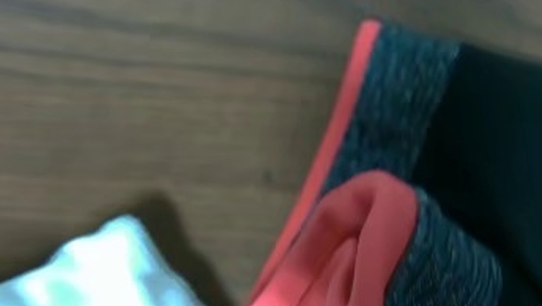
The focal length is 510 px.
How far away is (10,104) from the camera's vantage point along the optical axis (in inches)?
11.32

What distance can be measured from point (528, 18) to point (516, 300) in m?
0.138

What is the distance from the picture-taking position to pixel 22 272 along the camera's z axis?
0.854ft

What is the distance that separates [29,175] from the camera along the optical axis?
0.898 feet

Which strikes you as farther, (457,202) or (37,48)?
(37,48)

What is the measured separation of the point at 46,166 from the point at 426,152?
0.187 metres

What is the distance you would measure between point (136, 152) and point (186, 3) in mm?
82

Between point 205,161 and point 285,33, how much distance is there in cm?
7.6

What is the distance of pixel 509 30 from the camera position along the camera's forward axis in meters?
0.241

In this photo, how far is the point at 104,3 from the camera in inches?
11.53

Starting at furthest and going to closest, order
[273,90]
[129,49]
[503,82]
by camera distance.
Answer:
[129,49]
[273,90]
[503,82]

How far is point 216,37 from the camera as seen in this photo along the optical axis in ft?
0.897

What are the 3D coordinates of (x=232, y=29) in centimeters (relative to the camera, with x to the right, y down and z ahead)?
(-1.8, -6.3, 27.3)

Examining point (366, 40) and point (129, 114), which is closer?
point (366, 40)

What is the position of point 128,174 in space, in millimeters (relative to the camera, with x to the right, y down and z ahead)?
(-68, 11, 263)

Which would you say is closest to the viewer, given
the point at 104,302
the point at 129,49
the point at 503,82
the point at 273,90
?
the point at 104,302

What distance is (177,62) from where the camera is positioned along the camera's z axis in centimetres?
27.4

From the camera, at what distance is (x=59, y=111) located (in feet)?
0.920

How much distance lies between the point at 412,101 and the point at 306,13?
2.88 inches

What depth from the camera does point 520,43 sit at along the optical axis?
23.8 centimetres

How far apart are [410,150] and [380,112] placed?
0.075ft

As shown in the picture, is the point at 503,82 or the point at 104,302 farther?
the point at 503,82

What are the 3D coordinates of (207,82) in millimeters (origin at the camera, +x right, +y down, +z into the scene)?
(-31, -35, 268)
